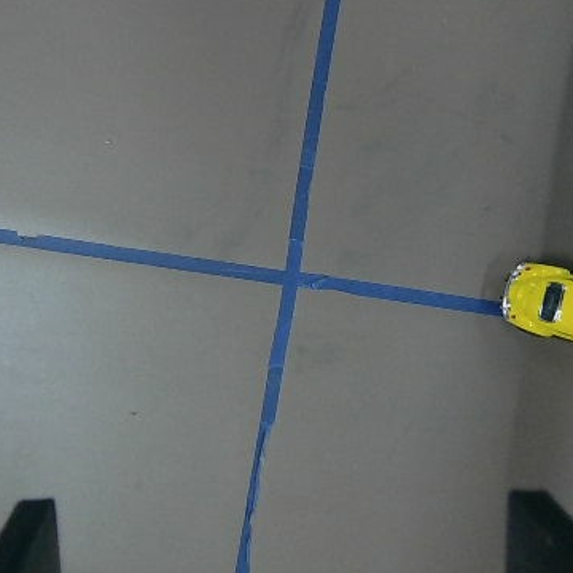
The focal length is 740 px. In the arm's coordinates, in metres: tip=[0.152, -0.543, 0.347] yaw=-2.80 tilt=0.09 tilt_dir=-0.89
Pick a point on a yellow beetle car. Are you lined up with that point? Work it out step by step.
Yellow beetle car: at (546, 300)
Going straight down, the gripper lands at: (258, 321)
Error right in the picture: about 0.187 m
Error up in the picture: about 0.014 m
Picture right, in the arm's axes = (cos(yaw), sin(yaw)) = (cos(-2.80), sin(-2.80)) = (-0.942, -0.335)
Picture up, in the arm's axes = (-sin(yaw), cos(yaw)) = (0.335, -0.942)
Move = error right * picture right + error up * picture up = 0.187 * (-0.942, -0.335) + 0.014 * (0.335, -0.942) = (-0.171, -0.076) m
New position = tip + move = (0.152, -0.543) + (-0.171, -0.076) = (-0.019, -0.619) m
Distance to move = sqrt((-0.171)^2 + (-0.076)^2) = 0.187 m
Lined up (within 0.02 m)? 0.187 >= 0.02, so no
